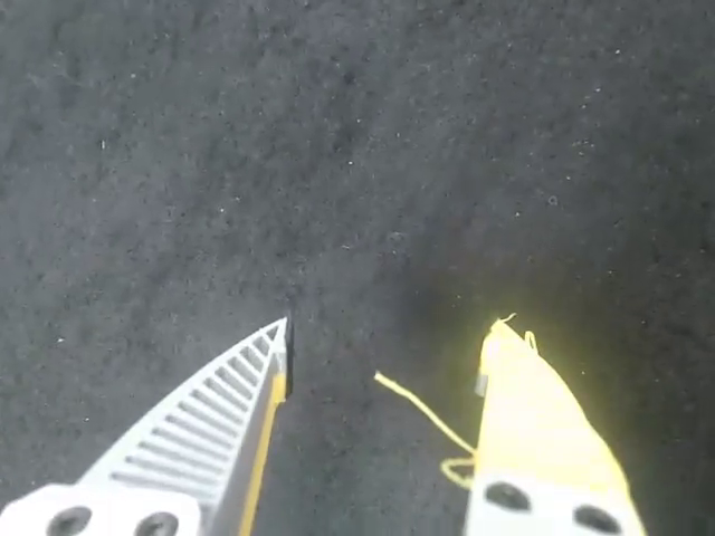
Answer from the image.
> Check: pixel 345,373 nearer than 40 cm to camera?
Yes.
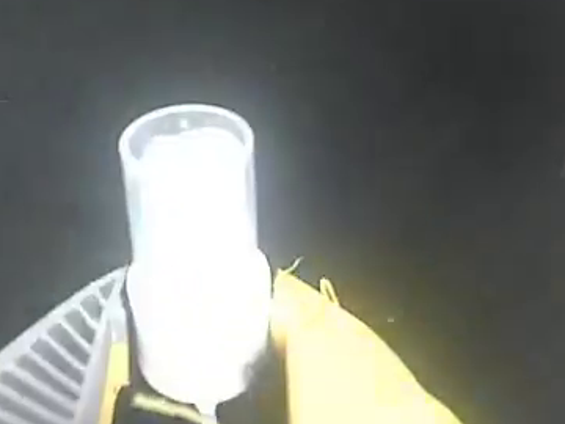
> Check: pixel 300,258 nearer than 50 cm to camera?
Yes.
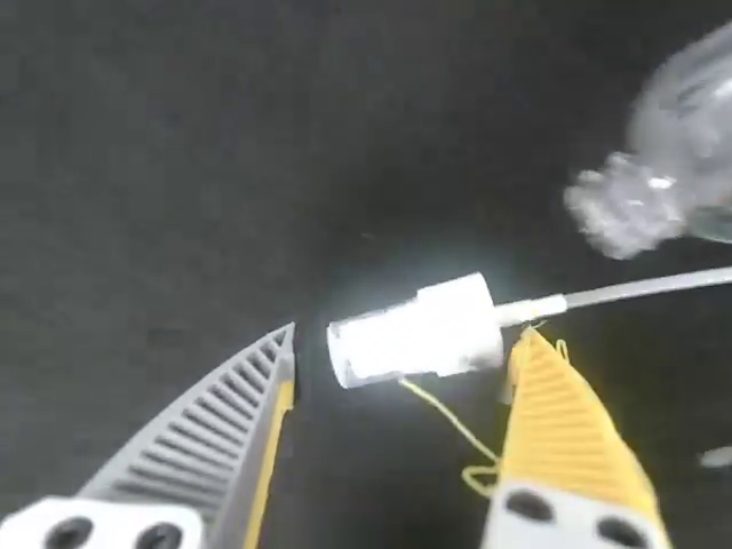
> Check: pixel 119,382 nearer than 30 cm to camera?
Yes.
